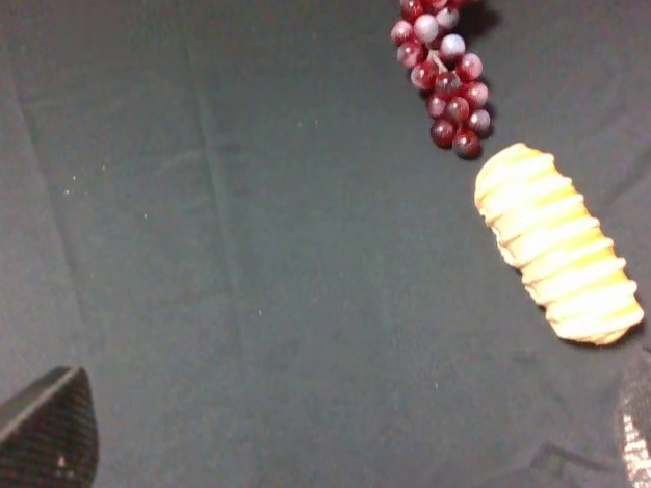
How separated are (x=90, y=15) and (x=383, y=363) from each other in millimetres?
359

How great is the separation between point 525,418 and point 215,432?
20.3 cm

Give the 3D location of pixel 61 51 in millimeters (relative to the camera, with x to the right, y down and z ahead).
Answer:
(-208, -152, 502)

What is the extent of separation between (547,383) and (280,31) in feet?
1.086

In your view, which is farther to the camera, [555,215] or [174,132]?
[174,132]

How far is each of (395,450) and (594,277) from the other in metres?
0.169

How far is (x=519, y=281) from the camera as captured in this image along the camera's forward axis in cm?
44.6

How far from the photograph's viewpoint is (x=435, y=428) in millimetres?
417

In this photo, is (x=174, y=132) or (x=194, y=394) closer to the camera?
(x=194, y=394)

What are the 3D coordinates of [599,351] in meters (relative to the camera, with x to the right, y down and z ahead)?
(0.185, 0.072, 0.432)

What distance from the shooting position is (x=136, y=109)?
48.7 cm

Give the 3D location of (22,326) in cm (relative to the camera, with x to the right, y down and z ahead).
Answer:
(-20.8, 5.6, 43.7)

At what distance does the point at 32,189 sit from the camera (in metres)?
0.467

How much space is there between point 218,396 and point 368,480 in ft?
0.365

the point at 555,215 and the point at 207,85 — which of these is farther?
the point at 207,85

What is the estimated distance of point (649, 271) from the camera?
44.8cm

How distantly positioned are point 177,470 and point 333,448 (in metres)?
0.101

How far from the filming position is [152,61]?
1.639 feet

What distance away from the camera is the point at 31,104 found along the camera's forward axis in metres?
0.488

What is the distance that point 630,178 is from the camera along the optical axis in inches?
18.47

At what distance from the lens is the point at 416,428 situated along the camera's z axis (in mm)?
417
